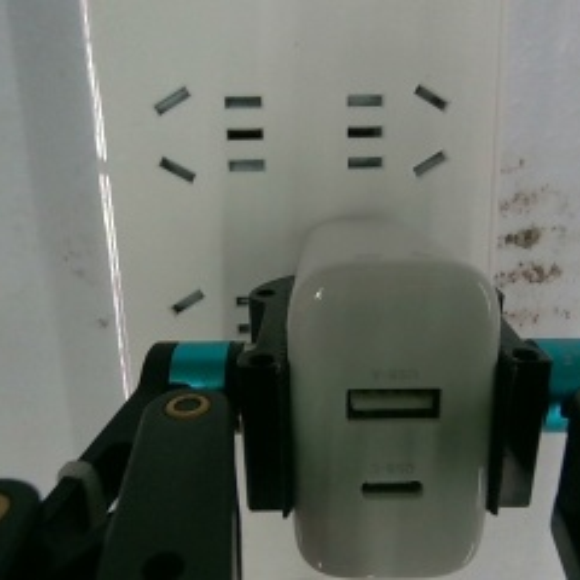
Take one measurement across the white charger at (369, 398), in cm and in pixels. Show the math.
True size ~ 3.0 cm
Edge pixels: (291, 398), (491, 398)
Apparent size = 491 - 291 = 200 px
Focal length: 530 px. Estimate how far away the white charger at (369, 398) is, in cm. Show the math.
Depth = focal length * true size / apparent size = 530 * 3.0 / 200 = 8.0 cm
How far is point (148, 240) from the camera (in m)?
0.11
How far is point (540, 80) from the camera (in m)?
0.14
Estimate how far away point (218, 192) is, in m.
0.11
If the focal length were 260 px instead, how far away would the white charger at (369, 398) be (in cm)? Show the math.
Depth = focal length * true size / apparent size = 260 * 3.0 / 200 = 3.9 cm
